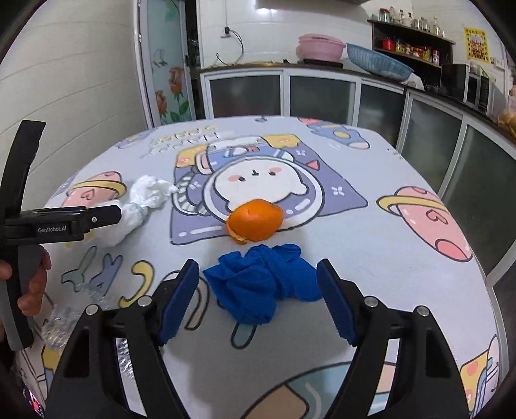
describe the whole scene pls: A table with a cartoon-print cover holds a crumpled blue item, a curved orange piece that looks like peel, a crumpled white item and some clear crinkled plastic. Black gripper fingers come in from the bottom edge, and a hand holds another black gripper device at the left. Behind the table are cabinets with frosted panels, a counter with a pink and a blue basin, and a dark shelf of jars and bottles.
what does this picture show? Black grippers at a cartoon-print table with a few crumpled items and an orange peel-like piece on it, in what looks like a kitchen.
How much is the width of the orange peel at (254, 223)? Measure in centimeters. Looks like 5.8cm.
